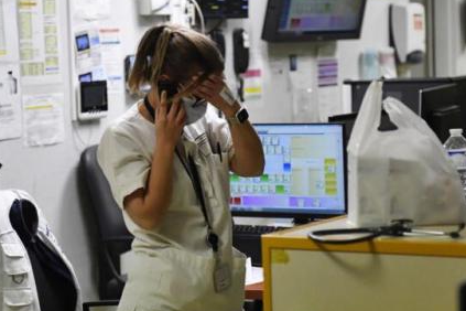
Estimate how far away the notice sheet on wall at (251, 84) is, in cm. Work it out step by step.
Edge pixels: (252, 68), (252, 99)
True size: about 18.4 cm
Apparent size = 99 - 68 = 31 px
Focal length: about 1120 px
Distance = focal length * true size / apparent size = 1120 * 18.4 / 31 = 664.8 cm
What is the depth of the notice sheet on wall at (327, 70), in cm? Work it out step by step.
Edge pixels: (328, 57), (328, 86)
True size: about 19.2 cm
Apparent size = 86 - 57 = 29 px
Distance = focal length * true size / apparent size = 1120 * 19.2 / 29 = 741.5 cm
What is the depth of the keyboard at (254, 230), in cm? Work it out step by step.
Edge pixels: (233, 228), (282, 229)
True size: about 19.0 cm
Apparent size = sqrt((282 - 233)^2 + (229 - 228)^2) = 49 px
Distance = focal length * true size / apparent size = 1120 * 19.0 / 49 = 434.3 cm
